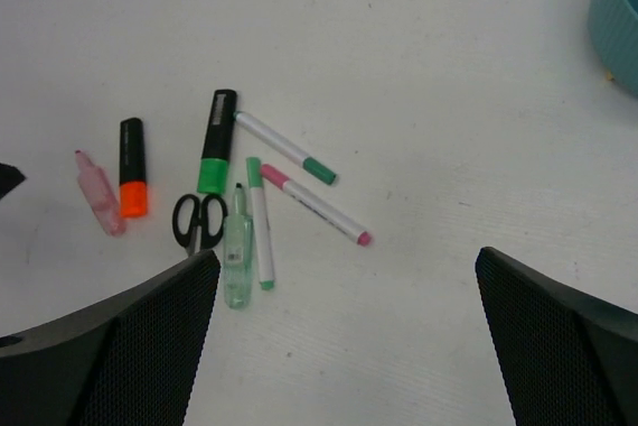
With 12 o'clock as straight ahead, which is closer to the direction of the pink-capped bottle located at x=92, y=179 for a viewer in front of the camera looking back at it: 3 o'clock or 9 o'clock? 3 o'clock
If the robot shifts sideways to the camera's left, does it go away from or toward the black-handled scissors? toward
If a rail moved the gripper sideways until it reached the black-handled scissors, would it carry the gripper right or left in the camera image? left
